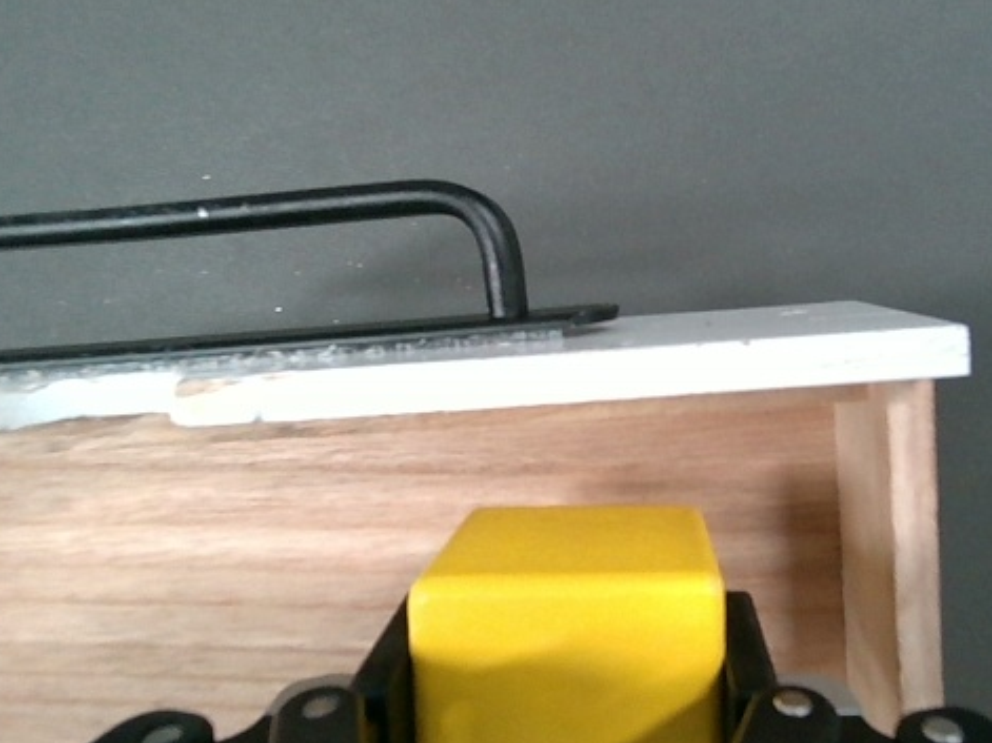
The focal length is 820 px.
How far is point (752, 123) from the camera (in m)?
0.31
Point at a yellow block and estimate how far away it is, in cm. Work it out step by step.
Position in the image: (569, 626)
Endpoints: (415, 683), (717, 683)
Size in the image = 717 - 415 = 302 px
Physical size ~ 4.6 cm
Depth = focal length * physical size / size in the image = 820 * 4.6 / 302 = 12.5 cm
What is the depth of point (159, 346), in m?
0.17
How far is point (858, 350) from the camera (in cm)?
13.8
